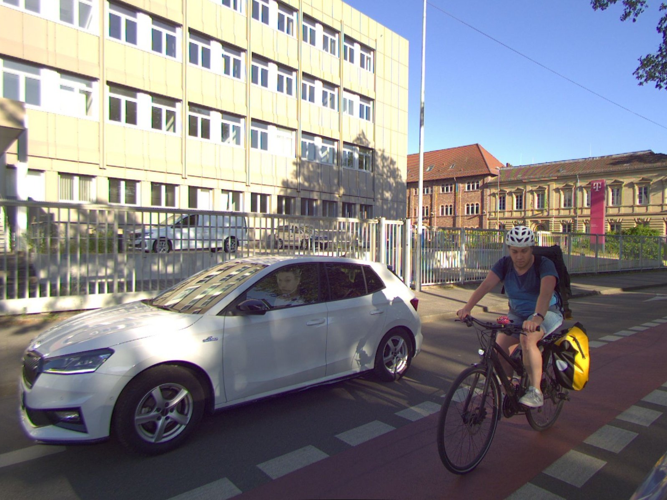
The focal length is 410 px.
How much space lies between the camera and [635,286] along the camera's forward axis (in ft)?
50.2

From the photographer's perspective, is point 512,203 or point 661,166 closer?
point 661,166

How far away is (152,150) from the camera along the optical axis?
2575 centimetres

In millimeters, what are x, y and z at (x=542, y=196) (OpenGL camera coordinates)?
(28550, 6993, -55308)

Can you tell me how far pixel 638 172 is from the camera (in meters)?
47.1

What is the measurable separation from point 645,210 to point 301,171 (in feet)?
134

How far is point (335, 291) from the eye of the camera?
4.99 metres

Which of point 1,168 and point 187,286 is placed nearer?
point 187,286

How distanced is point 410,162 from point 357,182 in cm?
3945

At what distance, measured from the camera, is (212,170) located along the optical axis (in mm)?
28313

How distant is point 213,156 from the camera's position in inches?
1121

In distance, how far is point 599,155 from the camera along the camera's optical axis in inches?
2128

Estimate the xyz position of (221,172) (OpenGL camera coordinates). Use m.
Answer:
(-7.72, 5.15, -28.77)

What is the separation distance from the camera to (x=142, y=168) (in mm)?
25327

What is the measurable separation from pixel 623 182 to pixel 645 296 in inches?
1770

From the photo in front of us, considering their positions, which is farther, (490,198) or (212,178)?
(490,198)

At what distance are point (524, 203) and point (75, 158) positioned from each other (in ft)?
174

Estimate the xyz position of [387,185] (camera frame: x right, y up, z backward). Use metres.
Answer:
(5.46, 6.21, -41.19)

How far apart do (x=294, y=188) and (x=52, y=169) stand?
1589cm

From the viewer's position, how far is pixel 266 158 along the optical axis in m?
31.4

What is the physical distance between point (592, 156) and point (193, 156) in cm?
5221

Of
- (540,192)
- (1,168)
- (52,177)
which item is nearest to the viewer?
(1,168)

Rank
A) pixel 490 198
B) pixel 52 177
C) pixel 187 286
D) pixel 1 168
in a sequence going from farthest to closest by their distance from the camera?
pixel 490 198, pixel 52 177, pixel 1 168, pixel 187 286
